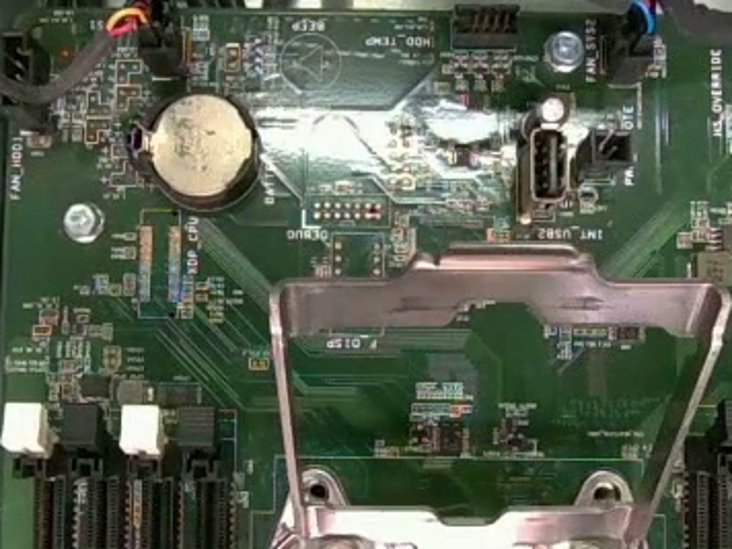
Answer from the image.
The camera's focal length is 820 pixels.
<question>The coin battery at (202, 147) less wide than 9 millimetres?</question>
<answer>no</answer>
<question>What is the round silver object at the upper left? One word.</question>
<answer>Battery</answer>
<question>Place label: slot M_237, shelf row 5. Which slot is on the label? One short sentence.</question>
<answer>The label gives slot M_237.</answer>
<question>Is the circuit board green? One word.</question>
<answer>Yes</answer>
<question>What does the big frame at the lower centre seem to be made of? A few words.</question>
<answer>Shiny silver metal</answer>
